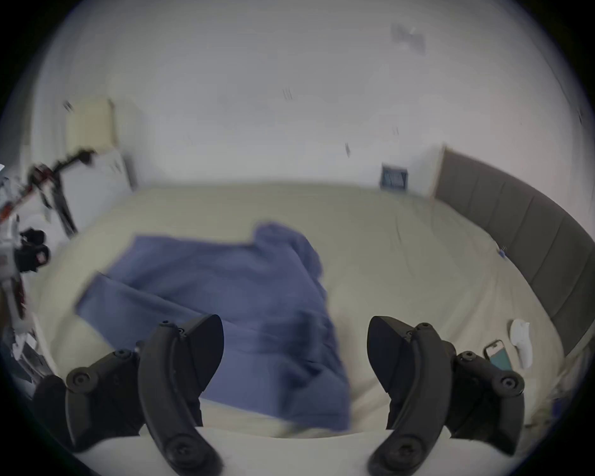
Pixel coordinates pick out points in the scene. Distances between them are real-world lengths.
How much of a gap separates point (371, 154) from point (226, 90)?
911mm

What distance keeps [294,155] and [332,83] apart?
46.9cm

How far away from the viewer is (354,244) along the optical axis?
0.486m

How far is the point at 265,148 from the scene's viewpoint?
924 mm

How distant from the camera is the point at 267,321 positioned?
28.2 cm

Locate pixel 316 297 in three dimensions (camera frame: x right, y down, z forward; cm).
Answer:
(3.5, 10.8, 31.2)

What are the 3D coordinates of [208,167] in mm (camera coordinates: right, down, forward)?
(-561, -444, 988)

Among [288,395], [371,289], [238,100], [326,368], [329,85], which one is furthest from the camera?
[238,100]

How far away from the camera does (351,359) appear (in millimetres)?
229

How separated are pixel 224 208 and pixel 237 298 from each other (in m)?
0.474

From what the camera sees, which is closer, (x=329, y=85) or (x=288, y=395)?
(x=288, y=395)

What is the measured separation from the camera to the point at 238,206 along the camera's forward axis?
0.703 m

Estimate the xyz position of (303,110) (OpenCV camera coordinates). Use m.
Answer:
(0.029, -0.679, 0.802)

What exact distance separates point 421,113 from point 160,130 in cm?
167.0

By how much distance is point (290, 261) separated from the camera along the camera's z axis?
1.197 feet

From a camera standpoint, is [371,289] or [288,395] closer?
[288,395]

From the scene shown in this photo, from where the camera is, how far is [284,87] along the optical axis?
2.406 ft

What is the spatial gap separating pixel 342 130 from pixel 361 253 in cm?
74.5

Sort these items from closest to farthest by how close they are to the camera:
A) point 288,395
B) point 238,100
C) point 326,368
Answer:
point 288,395, point 326,368, point 238,100

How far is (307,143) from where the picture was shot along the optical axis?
898 millimetres

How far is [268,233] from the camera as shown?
1.429 ft

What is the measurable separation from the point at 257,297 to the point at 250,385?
16.7 centimetres

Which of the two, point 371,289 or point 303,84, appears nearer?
point 371,289
